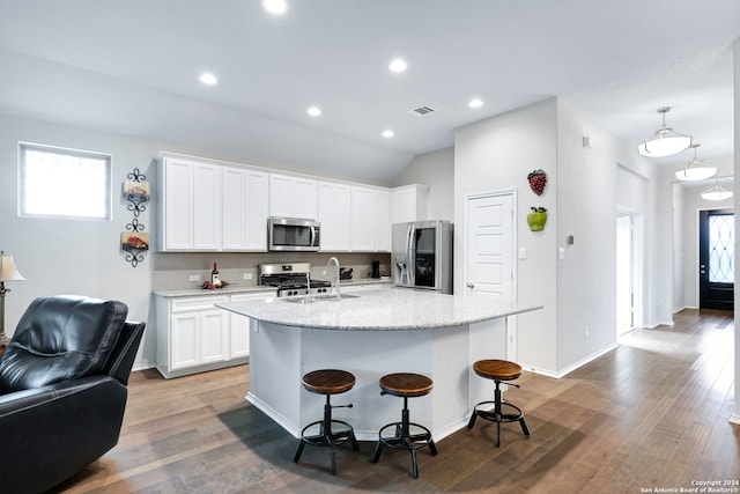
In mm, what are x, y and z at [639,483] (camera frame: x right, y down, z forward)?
(1590, 1389, 2188)

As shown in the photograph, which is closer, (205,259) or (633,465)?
(633,465)

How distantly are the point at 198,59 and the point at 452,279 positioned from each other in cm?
394

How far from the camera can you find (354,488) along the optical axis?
213 cm

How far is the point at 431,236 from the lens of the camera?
527cm

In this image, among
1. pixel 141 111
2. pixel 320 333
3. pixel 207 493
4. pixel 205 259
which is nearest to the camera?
pixel 207 493

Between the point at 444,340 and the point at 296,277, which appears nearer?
the point at 444,340

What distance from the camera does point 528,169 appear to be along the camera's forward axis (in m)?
4.27

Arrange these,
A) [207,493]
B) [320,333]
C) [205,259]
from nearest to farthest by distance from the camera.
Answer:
[207,493]
[320,333]
[205,259]

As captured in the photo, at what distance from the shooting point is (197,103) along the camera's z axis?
4.17 metres

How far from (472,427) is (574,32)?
314 centimetres

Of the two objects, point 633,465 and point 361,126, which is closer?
point 633,465

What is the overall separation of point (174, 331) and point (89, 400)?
2012 millimetres

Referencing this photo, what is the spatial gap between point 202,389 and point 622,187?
6.51 m

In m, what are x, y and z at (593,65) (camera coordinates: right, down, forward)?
(2.04, -1.66, 3.39)

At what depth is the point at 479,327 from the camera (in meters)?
3.01

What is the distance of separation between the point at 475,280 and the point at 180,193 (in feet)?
12.4

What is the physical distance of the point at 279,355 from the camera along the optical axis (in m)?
2.88

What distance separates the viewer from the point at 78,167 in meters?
4.15

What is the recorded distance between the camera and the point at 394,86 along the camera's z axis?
3.80 metres

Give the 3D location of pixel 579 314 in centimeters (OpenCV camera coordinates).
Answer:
(251, 80, 444)

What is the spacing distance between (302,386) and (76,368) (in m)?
1.34

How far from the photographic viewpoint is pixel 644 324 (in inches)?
258
